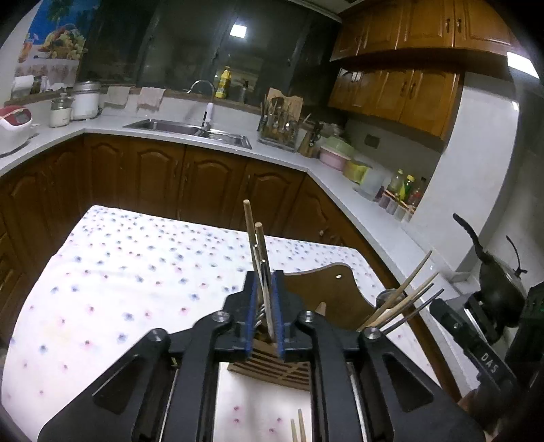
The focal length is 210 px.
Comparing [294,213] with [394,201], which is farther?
[294,213]

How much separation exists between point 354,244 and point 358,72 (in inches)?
52.96

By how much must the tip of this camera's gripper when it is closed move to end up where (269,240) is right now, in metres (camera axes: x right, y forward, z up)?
(0.018, 0.399, -0.009)

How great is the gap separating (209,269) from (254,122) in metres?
1.42

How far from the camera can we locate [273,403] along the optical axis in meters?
0.20

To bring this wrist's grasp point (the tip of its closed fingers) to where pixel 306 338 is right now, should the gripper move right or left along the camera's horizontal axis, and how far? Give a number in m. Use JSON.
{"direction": "right", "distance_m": 0.017}

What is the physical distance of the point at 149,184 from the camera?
1107mm

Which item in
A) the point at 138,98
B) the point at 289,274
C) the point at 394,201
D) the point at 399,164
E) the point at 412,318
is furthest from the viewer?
the point at 138,98

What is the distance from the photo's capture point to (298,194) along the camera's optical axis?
50.99 inches

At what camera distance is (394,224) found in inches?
33.14

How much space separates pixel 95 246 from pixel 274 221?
3.743 ft

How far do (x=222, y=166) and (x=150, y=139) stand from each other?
0.44m

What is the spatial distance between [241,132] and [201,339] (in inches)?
64.93

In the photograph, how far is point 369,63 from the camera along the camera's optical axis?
39.18 inches

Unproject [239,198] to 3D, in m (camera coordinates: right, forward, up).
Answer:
(-0.137, 1.253, 0.150)

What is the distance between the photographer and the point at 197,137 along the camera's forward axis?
1.08m

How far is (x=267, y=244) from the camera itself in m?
0.51

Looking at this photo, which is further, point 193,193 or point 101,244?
point 193,193

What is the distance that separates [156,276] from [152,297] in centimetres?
4.6

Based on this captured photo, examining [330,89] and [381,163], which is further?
[330,89]

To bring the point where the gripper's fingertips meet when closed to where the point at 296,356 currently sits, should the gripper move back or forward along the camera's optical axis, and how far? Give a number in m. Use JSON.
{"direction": "back", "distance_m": 0.065}

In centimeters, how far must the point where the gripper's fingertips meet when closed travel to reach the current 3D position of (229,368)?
19.3

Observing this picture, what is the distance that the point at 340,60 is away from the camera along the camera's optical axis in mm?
1209

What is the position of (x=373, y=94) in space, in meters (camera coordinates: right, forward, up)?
(0.709, 1.016, 0.821)

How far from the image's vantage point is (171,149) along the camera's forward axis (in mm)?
1027

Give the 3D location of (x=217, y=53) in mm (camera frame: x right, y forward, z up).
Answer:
(-371, 1296, 1414)

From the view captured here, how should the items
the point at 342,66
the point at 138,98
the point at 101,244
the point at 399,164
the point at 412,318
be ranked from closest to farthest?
1. the point at 101,244
2. the point at 412,318
3. the point at 399,164
4. the point at 138,98
5. the point at 342,66
